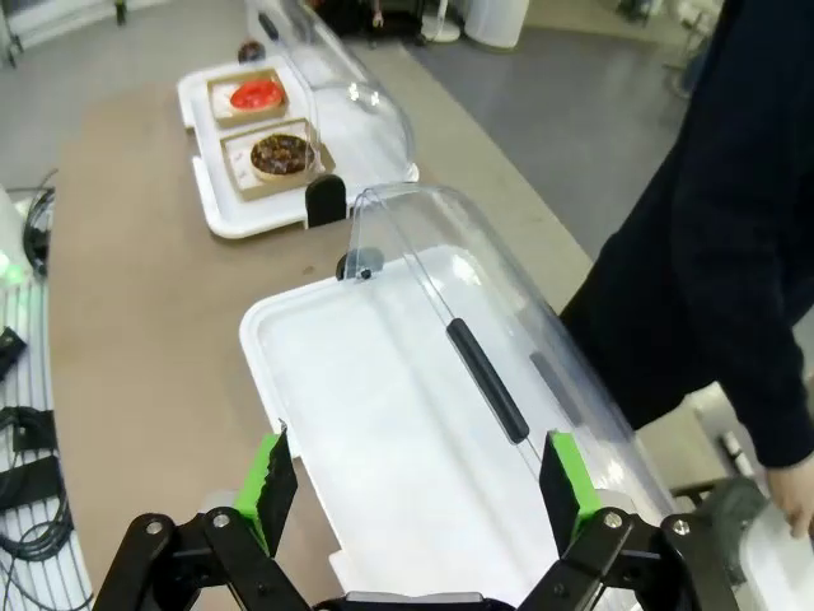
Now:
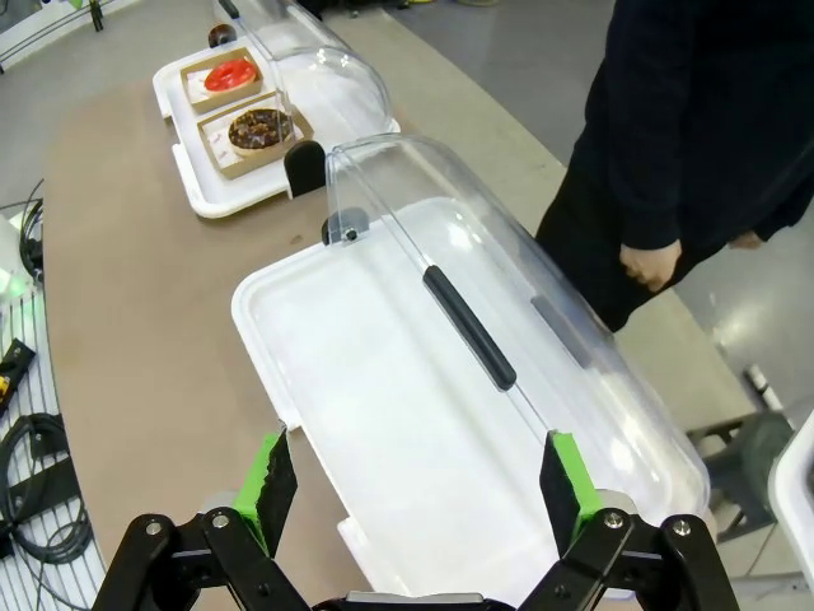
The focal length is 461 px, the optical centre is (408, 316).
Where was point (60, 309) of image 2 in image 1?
[62, 307]
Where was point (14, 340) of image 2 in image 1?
[7, 328]
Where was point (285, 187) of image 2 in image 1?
[303, 217]
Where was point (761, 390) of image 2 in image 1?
[733, 455]
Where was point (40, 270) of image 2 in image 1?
[41, 262]
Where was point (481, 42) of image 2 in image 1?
[493, 89]
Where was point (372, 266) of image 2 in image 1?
[381, 306]
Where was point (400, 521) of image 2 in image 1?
[389, 557]
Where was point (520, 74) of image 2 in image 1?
[528, 125]
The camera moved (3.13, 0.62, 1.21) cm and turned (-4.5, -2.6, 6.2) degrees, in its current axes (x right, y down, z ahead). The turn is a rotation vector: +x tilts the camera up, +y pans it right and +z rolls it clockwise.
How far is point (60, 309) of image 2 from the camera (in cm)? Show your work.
Same point in image 1: (62, 307)
Lens distortion: too large to triangulate
Estimated depth: about 48.8 cm
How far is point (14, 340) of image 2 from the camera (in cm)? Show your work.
Same point in image 1: (7, 328)
Lens distortion: too large to triangulate
Estimated depth: about 59.3 cm
